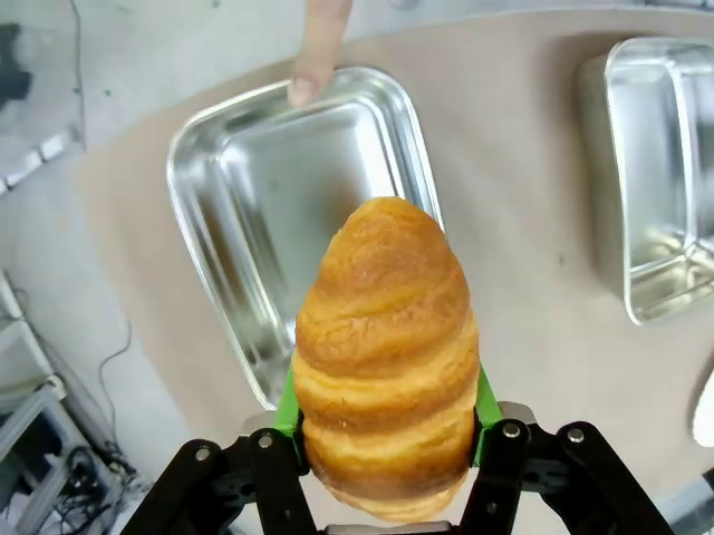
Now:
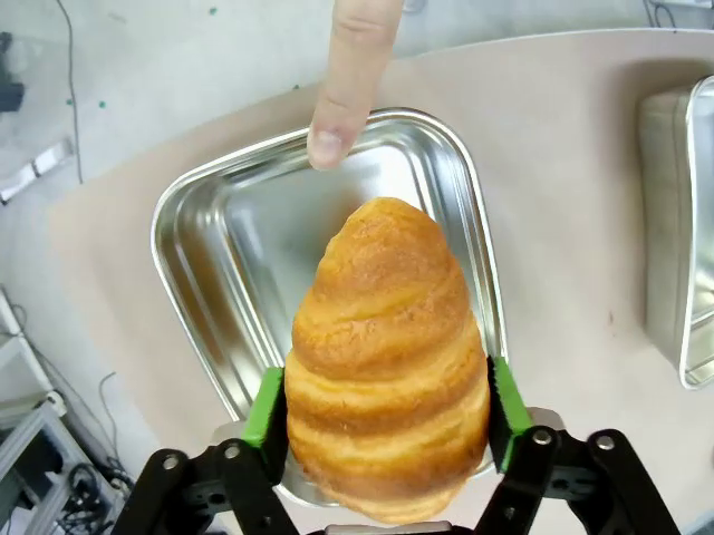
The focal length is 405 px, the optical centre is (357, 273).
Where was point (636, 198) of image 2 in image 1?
[578, 151]
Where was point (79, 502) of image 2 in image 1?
[77, 484]
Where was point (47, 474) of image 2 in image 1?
[46, 456]
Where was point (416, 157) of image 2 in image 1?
[378, 112]
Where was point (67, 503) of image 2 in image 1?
[65, 486]
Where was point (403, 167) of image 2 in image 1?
[369, 122]
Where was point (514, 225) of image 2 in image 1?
[465, 171]
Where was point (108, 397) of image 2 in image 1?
[108, 380]
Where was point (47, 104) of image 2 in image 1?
[54, 92]
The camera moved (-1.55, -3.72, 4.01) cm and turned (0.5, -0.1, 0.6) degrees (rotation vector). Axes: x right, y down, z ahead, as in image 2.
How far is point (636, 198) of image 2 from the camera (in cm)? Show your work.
In image 1: (578, 151)
Lens distortion: too large to triangulate
Estimated depth ~ 19.4 cm
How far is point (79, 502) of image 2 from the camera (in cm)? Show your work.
In image 1: (77, 484)
Lens distortion: too large to triangulate
Estimated depth ~ 115.7 cm
